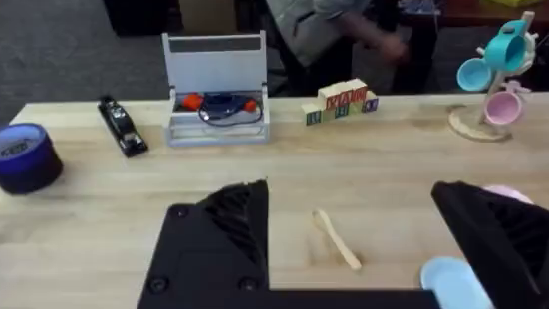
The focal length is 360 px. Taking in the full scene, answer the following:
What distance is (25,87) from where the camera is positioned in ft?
8.16

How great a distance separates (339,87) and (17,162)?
538mm

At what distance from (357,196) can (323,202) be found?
0.176 ft

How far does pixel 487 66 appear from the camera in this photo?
0.62 metres

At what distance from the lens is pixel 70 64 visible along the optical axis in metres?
2.75

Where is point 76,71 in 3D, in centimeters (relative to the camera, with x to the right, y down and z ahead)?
(-146.0, -61.2, 266.4)

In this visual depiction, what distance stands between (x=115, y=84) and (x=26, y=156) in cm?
217.1

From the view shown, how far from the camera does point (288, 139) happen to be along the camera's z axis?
660 millimetres

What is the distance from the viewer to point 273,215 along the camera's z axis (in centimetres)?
52.3

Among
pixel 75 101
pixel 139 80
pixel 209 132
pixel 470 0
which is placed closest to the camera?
pixel 209 132

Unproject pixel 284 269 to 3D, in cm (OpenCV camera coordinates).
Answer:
(1.3, 14.6, 45.8)

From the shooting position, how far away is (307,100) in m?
0.75

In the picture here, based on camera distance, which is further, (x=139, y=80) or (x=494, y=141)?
(x=139, y=80)

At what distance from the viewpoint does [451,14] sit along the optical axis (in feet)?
4.61

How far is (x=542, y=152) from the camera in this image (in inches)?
24.78

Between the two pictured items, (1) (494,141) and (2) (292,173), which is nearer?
(2) (292,173)

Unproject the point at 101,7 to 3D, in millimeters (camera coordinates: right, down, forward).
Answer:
(-1765, -1495, 3701)

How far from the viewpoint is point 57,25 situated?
334.9 centimetres

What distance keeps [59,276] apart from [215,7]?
7.276 feet

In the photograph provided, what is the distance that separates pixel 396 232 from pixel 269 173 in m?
0.21

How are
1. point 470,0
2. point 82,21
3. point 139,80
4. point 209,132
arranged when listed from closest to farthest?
point 209,132 < point 470,0 < point 139,80 < point 82,21

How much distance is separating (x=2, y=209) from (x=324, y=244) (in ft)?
1.56

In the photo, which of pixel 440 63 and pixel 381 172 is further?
pixel 440 63
